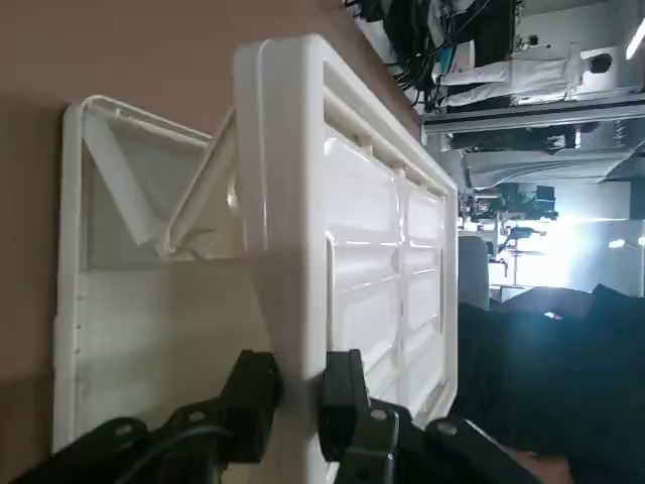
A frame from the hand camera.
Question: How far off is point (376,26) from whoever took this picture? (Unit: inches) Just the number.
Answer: 27.1

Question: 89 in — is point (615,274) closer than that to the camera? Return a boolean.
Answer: false

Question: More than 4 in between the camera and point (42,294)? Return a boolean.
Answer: true

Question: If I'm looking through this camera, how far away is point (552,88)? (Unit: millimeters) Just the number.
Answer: 3476

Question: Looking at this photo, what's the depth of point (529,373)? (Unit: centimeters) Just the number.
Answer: 100.5

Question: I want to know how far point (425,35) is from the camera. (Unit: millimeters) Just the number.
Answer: 766

